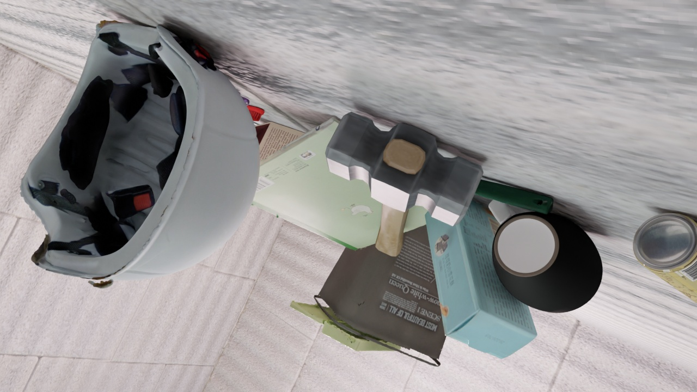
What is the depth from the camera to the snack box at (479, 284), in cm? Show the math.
Edge pixels: (472, 202), (515, 352)
Real size parallel to the image plane: about 16.4 cm
Size in the image = sqrt((515 - 472)^2 + (352 - 202)^2) = 156 px
Focal length: about 500 px
Depth = focal length * real size / size in the image = 500 * 16.4 / 156 = 52.6 cm
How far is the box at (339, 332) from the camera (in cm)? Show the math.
Edge pixels: (292, 300), (375, 351)
Real size parallel to the image plane: about 15.9 cm
Size in the image = sqrt((375 - 292)^2 + (351 - 300)^2) = 97 px
Depth = focal length * real size / size in the image = 500 * 15.9 / 97 = 82.0 cm
